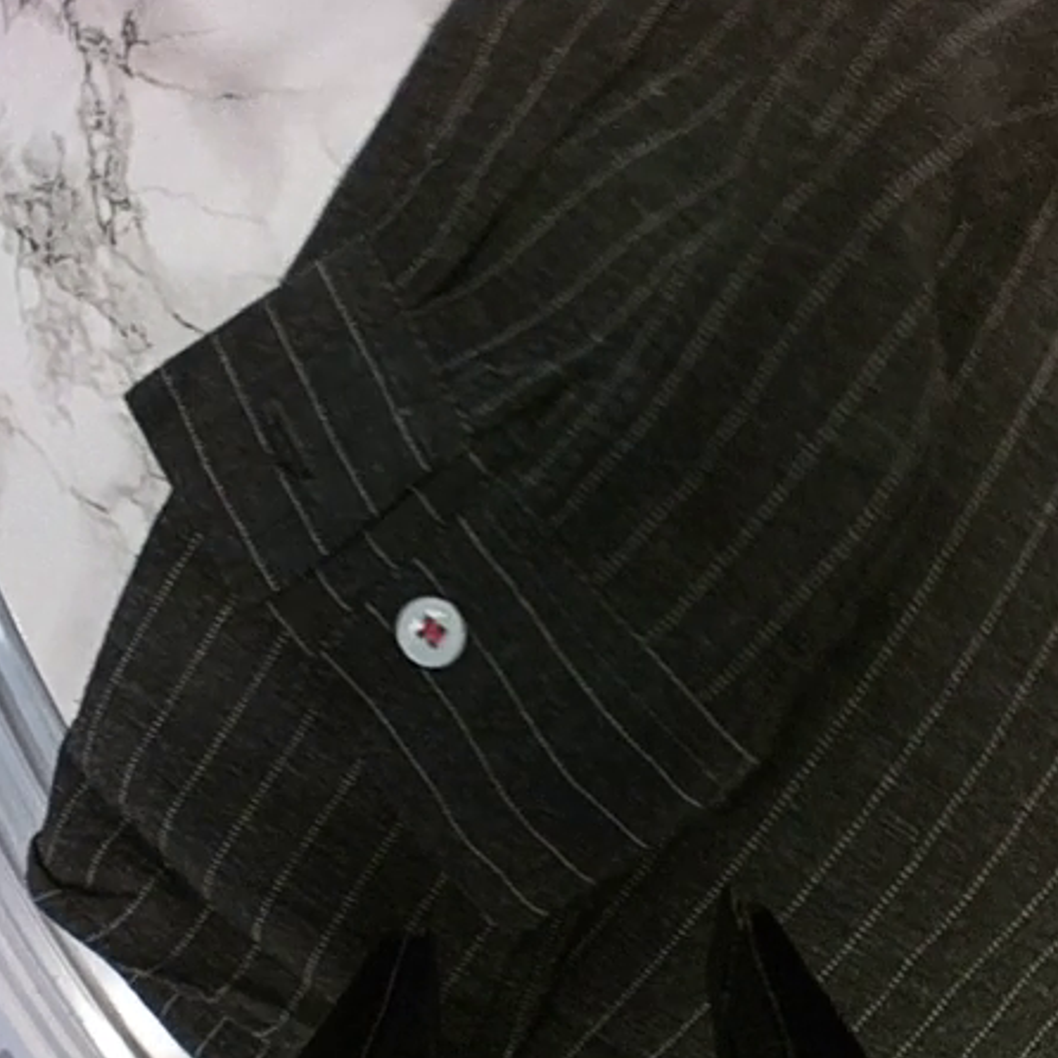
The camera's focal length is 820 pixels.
which direction does the cloth seen at (655,345) need to be dragged to reach the white button, right or left?
left
Would you say the white button is narrower than 0.028m?
yes
Tell me whether the white button needs to go down or up in the image to reach the cloth seen at (655,345).
up
